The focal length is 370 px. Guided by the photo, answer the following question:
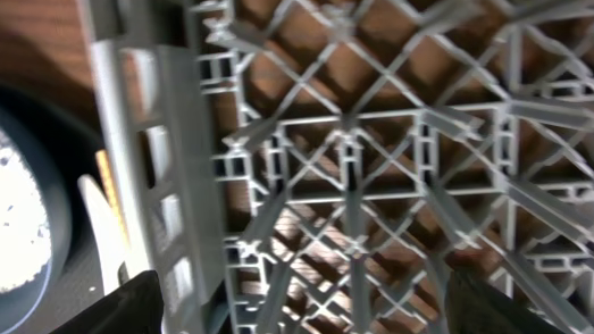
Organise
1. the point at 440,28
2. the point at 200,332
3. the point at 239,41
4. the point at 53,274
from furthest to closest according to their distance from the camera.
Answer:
the point at 53,274 → the point at 200,332 → the point at 440,28 → the point at 239,41

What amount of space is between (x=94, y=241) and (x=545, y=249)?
33.8cm

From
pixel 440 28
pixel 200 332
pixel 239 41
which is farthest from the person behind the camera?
pixel 200 332

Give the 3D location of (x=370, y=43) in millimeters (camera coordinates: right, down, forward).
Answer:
(49, -81, 240)

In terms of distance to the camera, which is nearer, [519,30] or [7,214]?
[519,30]

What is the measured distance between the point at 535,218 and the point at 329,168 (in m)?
0.145

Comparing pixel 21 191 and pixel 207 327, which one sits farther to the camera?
pixel 21 191

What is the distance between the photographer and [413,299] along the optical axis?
277 millimetres

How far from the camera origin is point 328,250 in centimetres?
27.7

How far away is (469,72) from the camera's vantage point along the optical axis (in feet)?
0.739

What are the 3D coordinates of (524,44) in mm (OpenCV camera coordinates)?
(142, -76, 224)

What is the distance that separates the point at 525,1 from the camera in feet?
0.706

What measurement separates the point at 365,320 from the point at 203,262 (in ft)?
0.350

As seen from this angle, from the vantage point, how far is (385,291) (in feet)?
0.861

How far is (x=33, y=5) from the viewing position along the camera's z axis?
0.867ft

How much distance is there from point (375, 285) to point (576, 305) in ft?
0.465

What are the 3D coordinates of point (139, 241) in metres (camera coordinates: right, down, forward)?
(-0.077, 0.036, 0.182)

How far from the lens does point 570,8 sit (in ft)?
0.539

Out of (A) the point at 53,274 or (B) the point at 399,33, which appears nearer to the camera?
(B) the point at 399,33

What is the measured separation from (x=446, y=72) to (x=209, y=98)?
0.159m

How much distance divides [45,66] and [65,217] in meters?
0.113

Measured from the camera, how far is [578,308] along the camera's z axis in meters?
0.255

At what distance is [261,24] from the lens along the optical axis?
24.5cm
